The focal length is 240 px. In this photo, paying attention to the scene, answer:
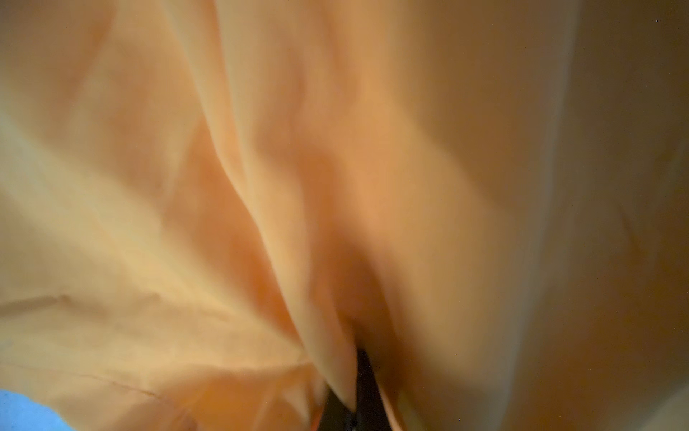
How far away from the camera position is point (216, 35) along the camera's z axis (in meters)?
0.07

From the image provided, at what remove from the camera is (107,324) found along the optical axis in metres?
0.09

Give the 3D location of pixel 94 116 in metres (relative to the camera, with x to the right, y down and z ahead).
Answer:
(-0.078, -0.031, 0.074)

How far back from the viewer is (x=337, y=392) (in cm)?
7.1

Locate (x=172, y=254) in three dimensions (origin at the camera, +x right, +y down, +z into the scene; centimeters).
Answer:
(-5.7, 0.9, 7.8)

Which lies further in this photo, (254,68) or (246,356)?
(246,356)

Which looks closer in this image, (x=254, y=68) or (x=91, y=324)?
(x=254, y=68)

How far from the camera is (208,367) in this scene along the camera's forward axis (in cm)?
9.3

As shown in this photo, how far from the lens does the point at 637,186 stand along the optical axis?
3.12 inches

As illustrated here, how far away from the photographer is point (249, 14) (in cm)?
6.1

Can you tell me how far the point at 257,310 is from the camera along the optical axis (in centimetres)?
8.3

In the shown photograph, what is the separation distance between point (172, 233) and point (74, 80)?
5.1 centimetres

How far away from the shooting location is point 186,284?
0.09 meters

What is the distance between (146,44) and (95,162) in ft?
0.12

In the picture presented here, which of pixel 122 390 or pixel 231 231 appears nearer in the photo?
pixel 231 231

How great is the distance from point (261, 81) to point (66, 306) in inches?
4.28

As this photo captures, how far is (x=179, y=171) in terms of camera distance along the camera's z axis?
7.5 centimetres

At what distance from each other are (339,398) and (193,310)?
0.195 ft

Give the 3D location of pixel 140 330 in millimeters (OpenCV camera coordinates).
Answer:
(-79, 37, 91)

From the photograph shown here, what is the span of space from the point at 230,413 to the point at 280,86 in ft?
0.36

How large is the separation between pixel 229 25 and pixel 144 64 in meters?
0.03
